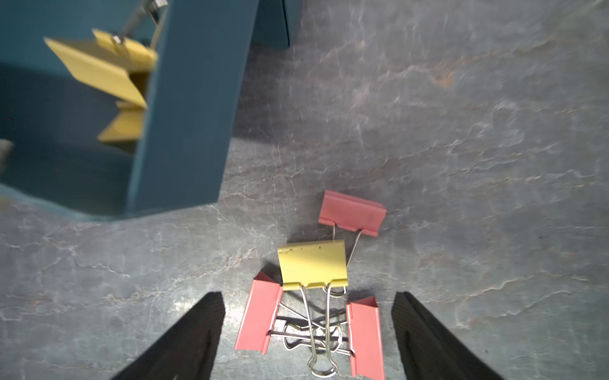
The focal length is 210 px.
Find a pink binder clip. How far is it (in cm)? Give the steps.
Pixel: (352, 212)
Edge pixels: (322, 206), (382, 221)
Size in pixels = √((382 − 322)² + (221 − 206)²) = 62 px
True size ≈ 5.0 cm
Distance from the camera = focal length × true size / size in pixels = 210 × 5.0 / 62 = 16.9 cm
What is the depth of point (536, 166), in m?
0.186
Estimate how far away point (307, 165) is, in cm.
19.1
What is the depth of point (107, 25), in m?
0.128
